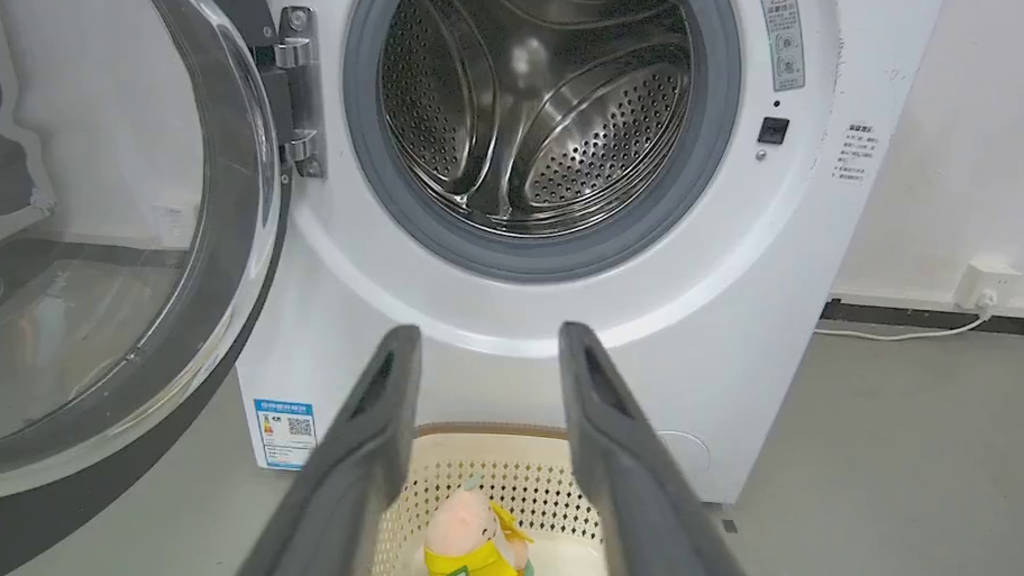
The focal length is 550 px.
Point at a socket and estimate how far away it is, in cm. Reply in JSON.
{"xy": [989, 275], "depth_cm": 104.9}
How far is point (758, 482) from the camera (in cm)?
75.6
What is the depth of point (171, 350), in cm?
36.5
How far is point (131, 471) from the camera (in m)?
0.399
